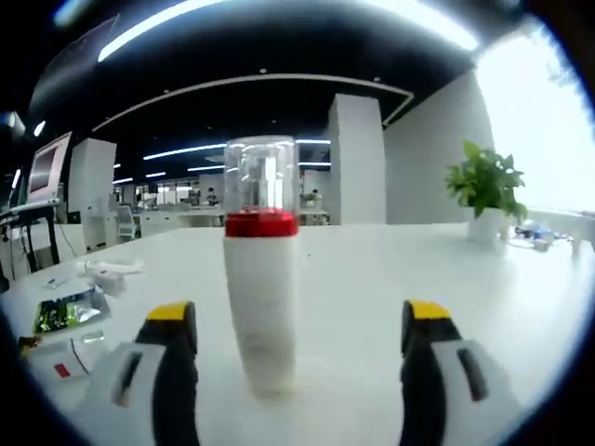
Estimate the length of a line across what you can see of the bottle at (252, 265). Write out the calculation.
Actual size ≈ 3.5 cm
Opposite edges: (225, 265), (297, 265)
Apparent size = 297 − 225 = 72 px
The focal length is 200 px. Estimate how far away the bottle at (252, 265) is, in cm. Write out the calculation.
Distance from the camera = focal length × actual size ÷ apparent size = 200 × 3.5 ÷ 72 = 9.7 cm
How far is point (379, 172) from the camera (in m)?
2.550
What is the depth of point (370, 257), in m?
0.440
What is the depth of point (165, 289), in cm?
25.3
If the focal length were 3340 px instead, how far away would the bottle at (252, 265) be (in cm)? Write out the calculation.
Distance from the camera = focal length × actual size ÷ apparent size = 3340 × 3.5 ÷ 72 = 162.4 cm
